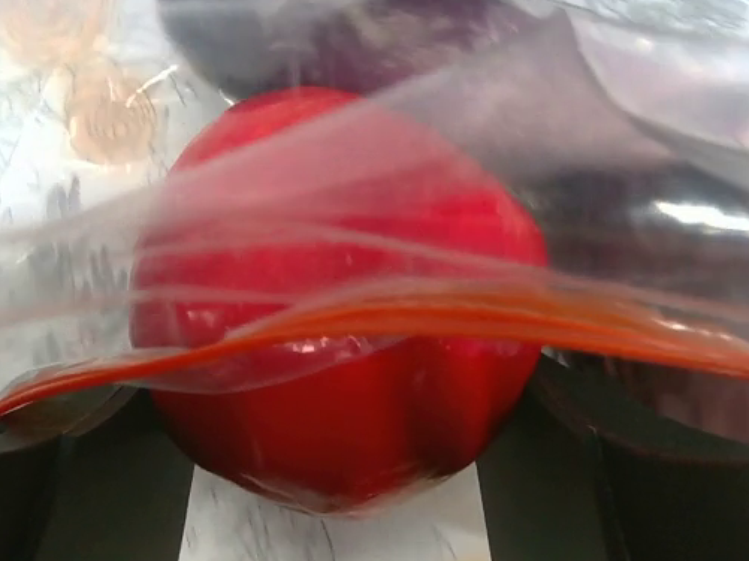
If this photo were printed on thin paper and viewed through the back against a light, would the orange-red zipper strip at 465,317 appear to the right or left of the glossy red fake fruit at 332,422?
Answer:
left
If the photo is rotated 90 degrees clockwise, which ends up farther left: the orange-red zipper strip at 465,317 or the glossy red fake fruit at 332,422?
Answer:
the glossy red fake fruit
